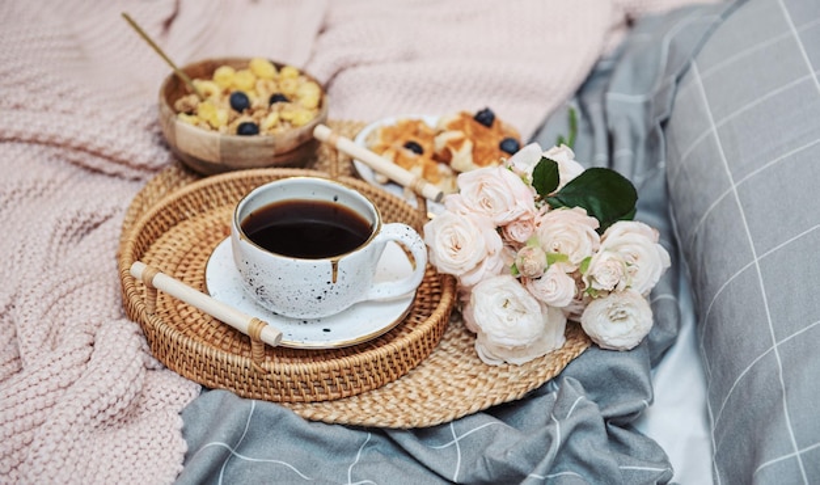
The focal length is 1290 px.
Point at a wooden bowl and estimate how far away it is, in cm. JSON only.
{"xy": [232, 146], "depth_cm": 107.2}
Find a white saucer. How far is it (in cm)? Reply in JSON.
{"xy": [326, 327], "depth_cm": 93.8}
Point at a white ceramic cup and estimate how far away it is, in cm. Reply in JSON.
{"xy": [320, 271], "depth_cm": 89.3}
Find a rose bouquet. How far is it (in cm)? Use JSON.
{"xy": [548, 256], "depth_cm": 92.0}
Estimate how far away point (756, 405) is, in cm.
90.0
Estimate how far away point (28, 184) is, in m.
1.043
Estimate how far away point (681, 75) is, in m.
1.195
